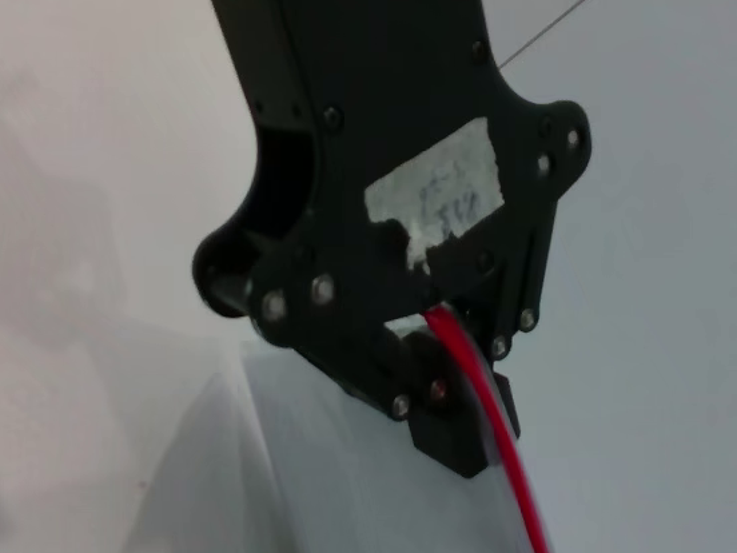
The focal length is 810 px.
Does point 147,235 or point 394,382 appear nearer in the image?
point 394,382

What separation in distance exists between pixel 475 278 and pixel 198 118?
0.336 m

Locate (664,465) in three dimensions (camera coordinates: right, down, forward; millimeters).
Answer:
(147, 94, 398)

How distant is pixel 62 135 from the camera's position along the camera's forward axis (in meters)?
0.385

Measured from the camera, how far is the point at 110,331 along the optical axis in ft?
1.172

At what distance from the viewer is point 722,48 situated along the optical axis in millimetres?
415

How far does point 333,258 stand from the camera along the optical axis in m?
0.132

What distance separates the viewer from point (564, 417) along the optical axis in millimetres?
442

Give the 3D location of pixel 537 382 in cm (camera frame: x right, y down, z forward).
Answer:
(9.7, 6.1, 45.9)

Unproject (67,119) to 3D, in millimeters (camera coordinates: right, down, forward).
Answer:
(-142, -74, 392)

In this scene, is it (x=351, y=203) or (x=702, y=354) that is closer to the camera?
(x=351, y=203)

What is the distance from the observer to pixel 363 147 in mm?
129

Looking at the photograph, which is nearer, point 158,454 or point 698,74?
point 158,454

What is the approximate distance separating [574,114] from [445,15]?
35mm

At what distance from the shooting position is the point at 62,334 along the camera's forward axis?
0.342m

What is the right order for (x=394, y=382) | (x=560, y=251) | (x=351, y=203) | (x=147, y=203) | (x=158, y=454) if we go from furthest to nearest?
(x=560, y=251)
(x=147, y=203)
(x=158, y=454)
(x=394, y=382)
(x=351, y=203)

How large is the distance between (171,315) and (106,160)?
8.2 cm

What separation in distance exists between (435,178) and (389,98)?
17 millimetres

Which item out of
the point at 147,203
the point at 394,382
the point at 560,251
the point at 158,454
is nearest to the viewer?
the point at 394,382

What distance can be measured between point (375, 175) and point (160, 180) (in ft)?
0.992

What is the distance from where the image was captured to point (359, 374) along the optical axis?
149mm

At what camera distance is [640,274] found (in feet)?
1.395

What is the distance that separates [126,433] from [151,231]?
10.2cm
